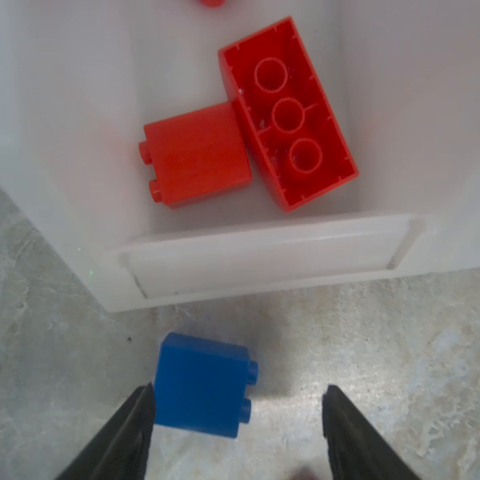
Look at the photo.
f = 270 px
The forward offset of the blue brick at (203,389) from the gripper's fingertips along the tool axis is 1.1 centimetres.
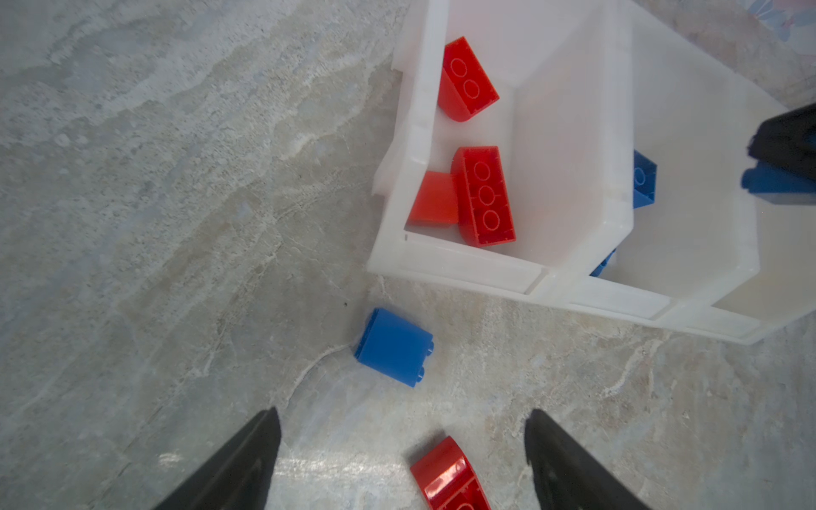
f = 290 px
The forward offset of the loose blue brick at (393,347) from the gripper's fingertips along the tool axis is 6.5 centimetres.
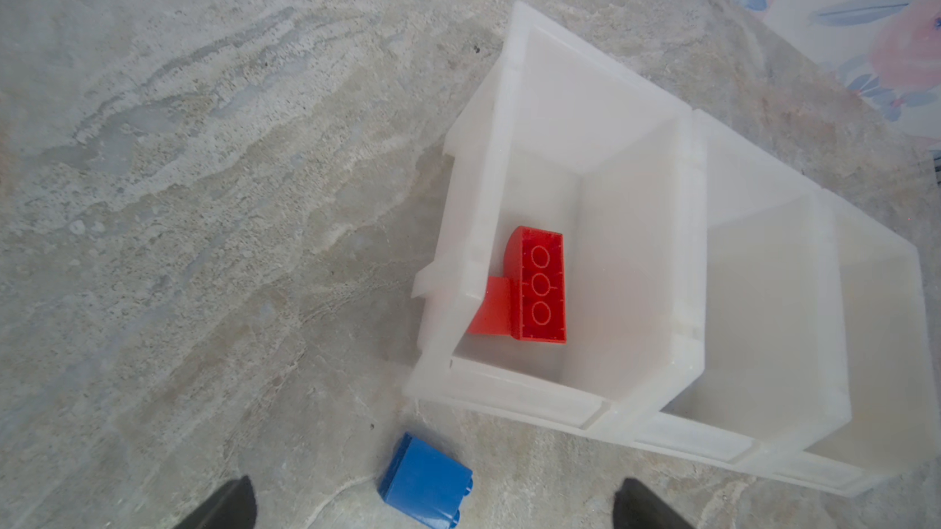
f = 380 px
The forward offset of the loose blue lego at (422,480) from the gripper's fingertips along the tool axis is 6.2 centimetres.
